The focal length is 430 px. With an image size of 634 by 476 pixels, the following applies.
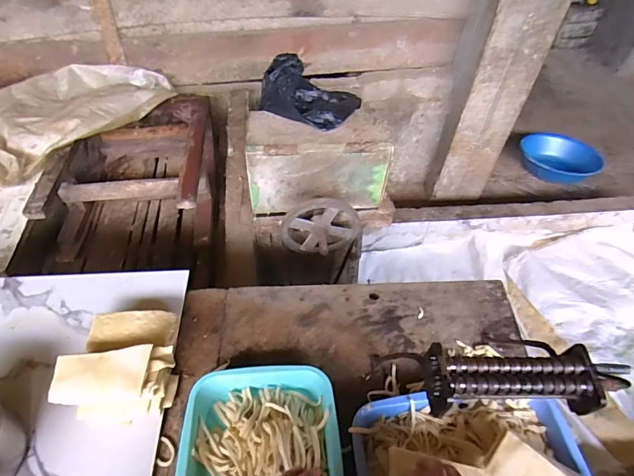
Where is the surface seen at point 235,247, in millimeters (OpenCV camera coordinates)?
(-220, 25, 1144)

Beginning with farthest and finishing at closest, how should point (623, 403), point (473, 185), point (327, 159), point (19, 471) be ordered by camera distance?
1. point (473, 185)
2. point (623, 403)
3. point (327, 159)
4. point (19, 471)

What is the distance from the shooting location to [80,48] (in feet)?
5.092

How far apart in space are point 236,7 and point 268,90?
67.3 centimetres

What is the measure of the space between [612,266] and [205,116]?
1.748m

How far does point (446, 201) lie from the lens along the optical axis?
2084 millimetres

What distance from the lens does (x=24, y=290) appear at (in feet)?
2.617

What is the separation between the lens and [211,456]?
2.007 ft

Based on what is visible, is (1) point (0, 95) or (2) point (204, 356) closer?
(2) point (204, 356)

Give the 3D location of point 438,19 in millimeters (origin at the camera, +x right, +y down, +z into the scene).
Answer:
(467, -842, 1638)

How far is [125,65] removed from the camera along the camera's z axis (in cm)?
155.3

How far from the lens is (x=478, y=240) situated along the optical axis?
1.850 meters

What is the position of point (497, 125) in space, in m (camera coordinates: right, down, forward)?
(0.744, -0.464, 1.750)

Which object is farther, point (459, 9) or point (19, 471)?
point (459, 9)

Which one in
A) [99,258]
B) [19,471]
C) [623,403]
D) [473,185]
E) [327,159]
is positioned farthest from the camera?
[473,185]

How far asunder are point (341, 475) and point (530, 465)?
242 mm

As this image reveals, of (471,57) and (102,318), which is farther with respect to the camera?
(471,57)

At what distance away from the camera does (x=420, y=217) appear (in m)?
1.842

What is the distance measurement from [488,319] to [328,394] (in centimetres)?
33.3

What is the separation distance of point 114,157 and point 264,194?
32.07 inches

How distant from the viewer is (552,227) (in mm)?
1886

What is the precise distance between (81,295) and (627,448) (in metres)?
1.696

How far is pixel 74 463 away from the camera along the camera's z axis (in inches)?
24.03
